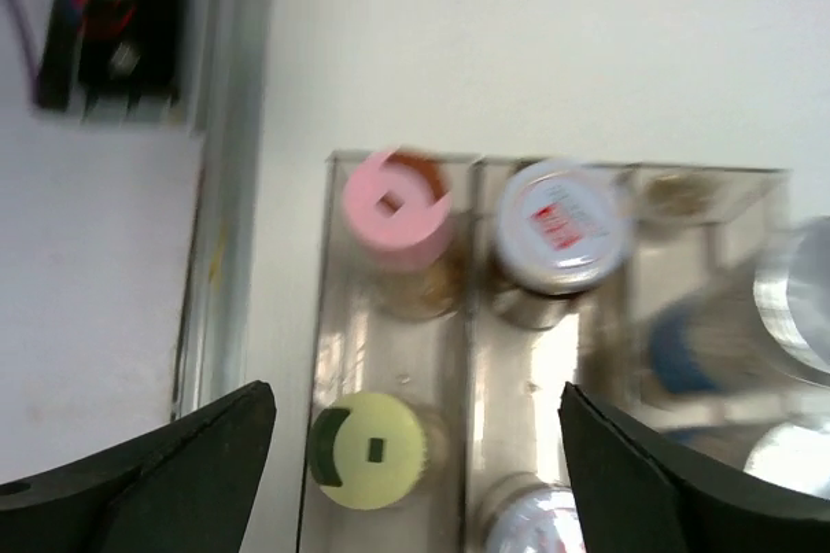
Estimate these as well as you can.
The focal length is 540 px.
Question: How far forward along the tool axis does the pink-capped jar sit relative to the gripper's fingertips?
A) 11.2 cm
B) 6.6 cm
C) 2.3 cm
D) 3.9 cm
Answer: A

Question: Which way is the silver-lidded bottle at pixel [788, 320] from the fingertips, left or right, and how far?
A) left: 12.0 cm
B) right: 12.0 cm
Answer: B

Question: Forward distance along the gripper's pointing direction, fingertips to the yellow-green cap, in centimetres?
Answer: 2.1 cm

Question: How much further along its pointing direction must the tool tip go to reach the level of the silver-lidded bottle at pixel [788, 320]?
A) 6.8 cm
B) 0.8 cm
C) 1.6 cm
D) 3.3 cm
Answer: D

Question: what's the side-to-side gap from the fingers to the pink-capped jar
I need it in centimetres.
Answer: left: 1.2 cm

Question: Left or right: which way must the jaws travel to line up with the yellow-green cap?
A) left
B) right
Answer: A

